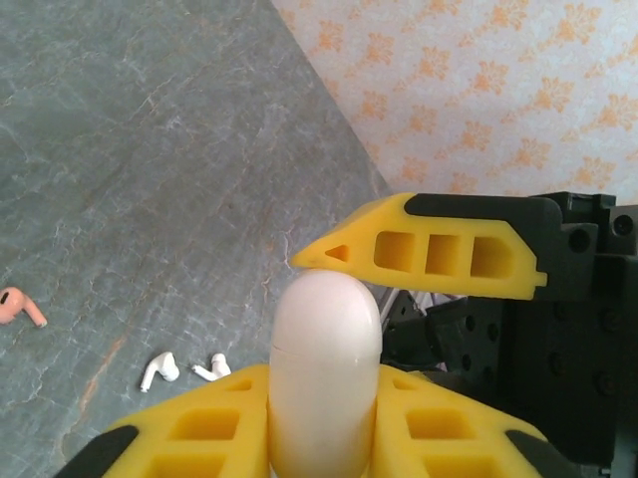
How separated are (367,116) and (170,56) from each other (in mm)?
392

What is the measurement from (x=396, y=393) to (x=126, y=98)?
394 millimetres

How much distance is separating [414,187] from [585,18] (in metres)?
0.352

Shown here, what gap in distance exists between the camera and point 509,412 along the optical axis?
124 mm

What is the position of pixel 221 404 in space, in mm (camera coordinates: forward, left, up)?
(69, 16, -29)

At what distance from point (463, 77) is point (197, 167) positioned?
1.530 ft

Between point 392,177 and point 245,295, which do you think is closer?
point 245,295

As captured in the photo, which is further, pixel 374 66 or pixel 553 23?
pixel 374 66

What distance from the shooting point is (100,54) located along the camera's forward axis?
0.369 m

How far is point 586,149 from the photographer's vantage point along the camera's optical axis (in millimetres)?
606

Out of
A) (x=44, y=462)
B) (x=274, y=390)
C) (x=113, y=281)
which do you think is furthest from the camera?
(x=113, y=281)

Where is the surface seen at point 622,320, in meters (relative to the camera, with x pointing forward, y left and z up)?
(0.097, -0.077, -0.020)

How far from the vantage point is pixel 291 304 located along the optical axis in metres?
0.072

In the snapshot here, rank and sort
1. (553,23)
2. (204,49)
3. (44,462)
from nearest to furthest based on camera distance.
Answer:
1. (44,462)
2. (204,49)
3. (553,23)

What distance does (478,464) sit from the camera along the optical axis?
55 millimetres

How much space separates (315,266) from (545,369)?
3.11 inches

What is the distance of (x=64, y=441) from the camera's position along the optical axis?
24.6cm

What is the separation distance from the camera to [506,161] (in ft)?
2.174

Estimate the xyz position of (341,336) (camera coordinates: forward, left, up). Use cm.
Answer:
(6.8, -0.5, -1.7)

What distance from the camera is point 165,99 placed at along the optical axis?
0.409 m

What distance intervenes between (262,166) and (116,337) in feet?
0.866

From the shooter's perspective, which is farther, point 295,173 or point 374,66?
point 374,66

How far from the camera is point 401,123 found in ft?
2.329
